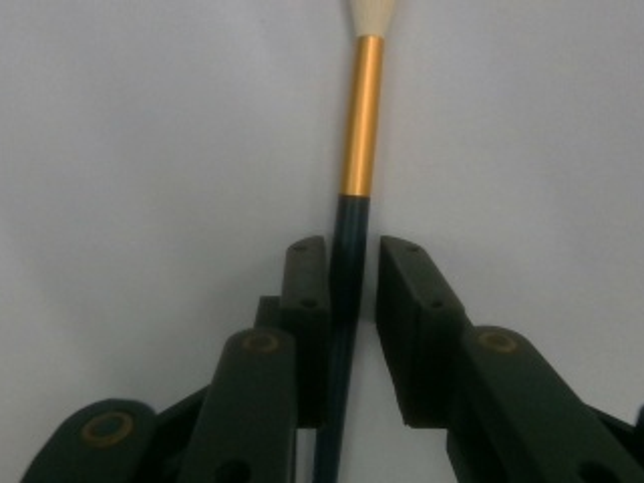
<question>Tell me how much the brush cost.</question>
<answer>I can't tell the brush's price from a photo.</answer>
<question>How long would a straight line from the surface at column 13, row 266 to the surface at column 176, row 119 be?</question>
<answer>56 millimetres</answer>
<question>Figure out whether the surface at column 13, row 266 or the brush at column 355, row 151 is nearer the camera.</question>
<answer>The brush at column 355, row 151</answer>
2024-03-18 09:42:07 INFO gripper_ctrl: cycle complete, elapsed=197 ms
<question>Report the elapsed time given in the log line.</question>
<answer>197 ms</answer>
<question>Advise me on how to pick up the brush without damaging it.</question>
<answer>Grip it gently by the handle and avoid squashing the bristles.</answer>
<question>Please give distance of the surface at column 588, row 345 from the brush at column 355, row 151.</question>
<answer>79 millimetres</answer>
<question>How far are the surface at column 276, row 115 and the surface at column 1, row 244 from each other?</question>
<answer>76 millimetres</answer>
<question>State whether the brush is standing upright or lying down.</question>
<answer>The brush is lying down on the pale surface.</answer>
